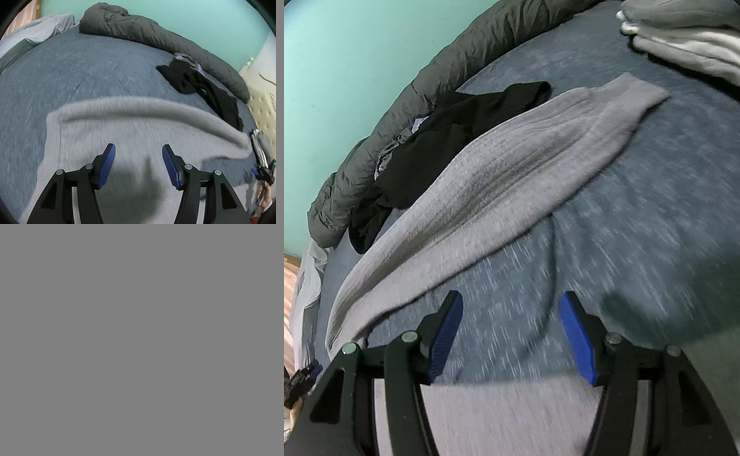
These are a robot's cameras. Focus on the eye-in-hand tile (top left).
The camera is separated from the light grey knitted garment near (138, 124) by 8.5 in.
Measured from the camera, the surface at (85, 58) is 12.8 in away.
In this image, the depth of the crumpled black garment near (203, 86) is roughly 15.7 in.
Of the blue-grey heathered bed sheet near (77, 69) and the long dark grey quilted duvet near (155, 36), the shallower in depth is the blue-grey heathered bed sheet.
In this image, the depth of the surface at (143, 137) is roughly 8.1 in.
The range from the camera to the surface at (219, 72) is 25.1 in.
